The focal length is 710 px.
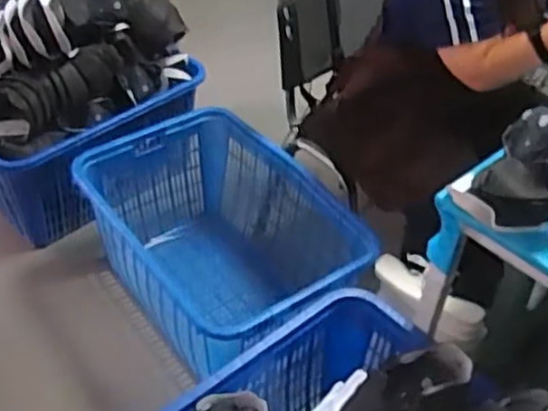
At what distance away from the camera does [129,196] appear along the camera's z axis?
218.2 cm

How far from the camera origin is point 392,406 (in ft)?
4.314

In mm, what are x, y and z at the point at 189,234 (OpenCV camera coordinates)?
(-266, 93, 2227)

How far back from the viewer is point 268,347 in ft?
4.885

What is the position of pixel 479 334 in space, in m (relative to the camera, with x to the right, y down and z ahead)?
(0.459, 0.290, 1.619)

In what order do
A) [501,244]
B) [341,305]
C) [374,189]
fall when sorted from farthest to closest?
[374,189] > [341,305] > [501,244]

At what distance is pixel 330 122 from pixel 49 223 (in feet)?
3.021

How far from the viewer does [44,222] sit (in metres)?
2.161

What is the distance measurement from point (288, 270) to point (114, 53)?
808 millimetres

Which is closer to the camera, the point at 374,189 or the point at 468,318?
the point at 468,318

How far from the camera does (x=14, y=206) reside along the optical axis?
6.942 ft

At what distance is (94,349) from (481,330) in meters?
1.033

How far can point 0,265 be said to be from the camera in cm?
214.1

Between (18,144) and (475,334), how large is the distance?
4.160ft

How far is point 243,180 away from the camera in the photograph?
83.64 inches

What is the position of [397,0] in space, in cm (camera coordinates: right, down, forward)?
(28.3, -47.4, 166.8)

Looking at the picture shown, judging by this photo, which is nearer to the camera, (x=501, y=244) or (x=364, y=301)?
(x=501, y=244)

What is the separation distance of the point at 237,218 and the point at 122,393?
608 mm

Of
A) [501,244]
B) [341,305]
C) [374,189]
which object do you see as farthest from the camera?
[374,189]

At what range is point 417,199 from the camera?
5.960 ft

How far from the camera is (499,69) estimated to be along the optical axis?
151.9 centimetres

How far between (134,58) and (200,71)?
0.751ft

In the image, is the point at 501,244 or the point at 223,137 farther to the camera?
the point at 223,137
